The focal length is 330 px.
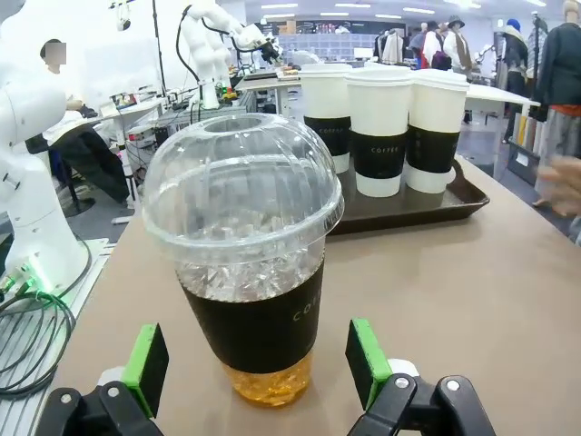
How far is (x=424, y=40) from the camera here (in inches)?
193.16

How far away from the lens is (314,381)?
217 mm

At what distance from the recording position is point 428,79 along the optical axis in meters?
0.363

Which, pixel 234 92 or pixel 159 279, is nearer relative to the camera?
pixel 159 279

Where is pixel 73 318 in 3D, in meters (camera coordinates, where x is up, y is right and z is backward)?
(-0.153, -0.361, -0.450)

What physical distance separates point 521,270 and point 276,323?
0.965 ft

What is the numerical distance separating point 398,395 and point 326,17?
6697 mm

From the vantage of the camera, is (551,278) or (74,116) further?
(74,116)

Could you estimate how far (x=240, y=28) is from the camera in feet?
6.422

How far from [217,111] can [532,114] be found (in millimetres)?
2651

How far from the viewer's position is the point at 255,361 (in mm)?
160

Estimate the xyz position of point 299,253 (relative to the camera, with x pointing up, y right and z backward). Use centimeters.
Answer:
(-1.1, 0.3, -13.4)

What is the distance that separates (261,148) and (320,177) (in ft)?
0.085

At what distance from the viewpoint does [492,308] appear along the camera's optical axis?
255 millimetres

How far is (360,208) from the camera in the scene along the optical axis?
42.3 centimetres

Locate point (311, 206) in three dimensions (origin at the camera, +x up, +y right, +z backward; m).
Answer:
(0.008, 0.008, -0.126)

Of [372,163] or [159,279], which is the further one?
[372,163]

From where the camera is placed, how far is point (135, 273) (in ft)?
1.107

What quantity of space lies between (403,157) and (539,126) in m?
2.795

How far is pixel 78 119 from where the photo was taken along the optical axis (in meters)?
2.126

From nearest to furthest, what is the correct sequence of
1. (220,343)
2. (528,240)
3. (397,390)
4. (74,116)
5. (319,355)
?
(397,390), (220,343), (319,355), (528,240), (74,116)

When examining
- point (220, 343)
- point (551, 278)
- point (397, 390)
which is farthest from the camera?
point (551, 278)

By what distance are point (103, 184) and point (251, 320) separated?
2688 mm
